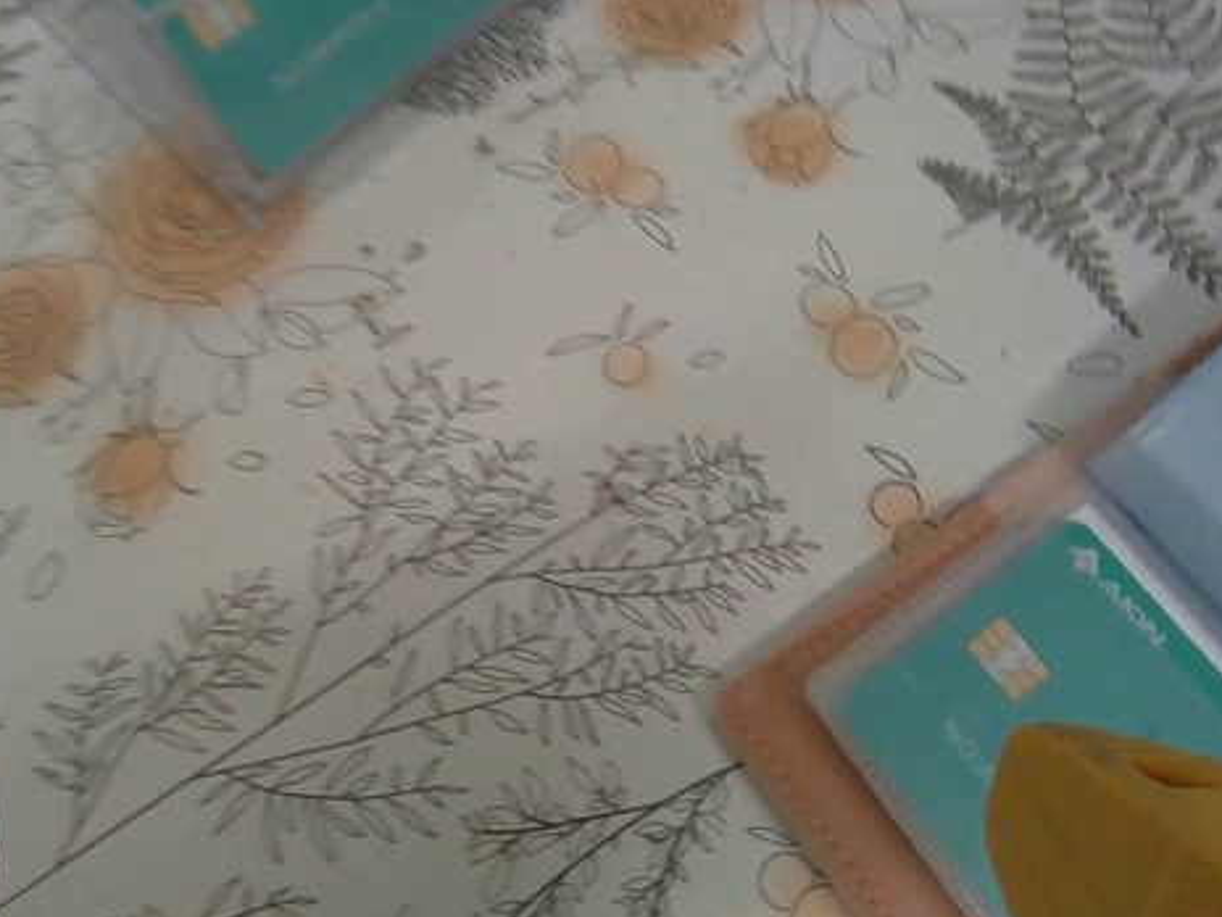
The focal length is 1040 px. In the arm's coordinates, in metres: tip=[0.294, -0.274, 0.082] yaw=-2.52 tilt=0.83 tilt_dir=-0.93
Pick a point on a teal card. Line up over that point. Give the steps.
Teal card: pixel (962, 696)
Where the gripper would land: (500, 798)
Error right in the image ≈ 0.071 m
Error up in the image ≈ 0.013 m
Image right, in the arm's axes = (cos(yaw), sin(yaw)) = (cos(-2.52), sin(-2.52)) = (-0.813, -0.582)
Image up, in the arm's axes = (-sin(yaw), cos(yaw)) = (0.582, -0.813)
Move = error right × image right + error up × image up = 0.071 × (-0.813, -0.582) + 0.013 × (0.582, -0.813) = (-0.050, -0.052) m
New position = tip + move = (0.294, -0.274) + (-0.050, -0.052) = (0.244, -0.326) m
Length of the move = √((-0.050)² + (-0.052)²) = 0.072 m
Lined up already (within 0.02 m)? 0.072 ≥ 0.02, so no
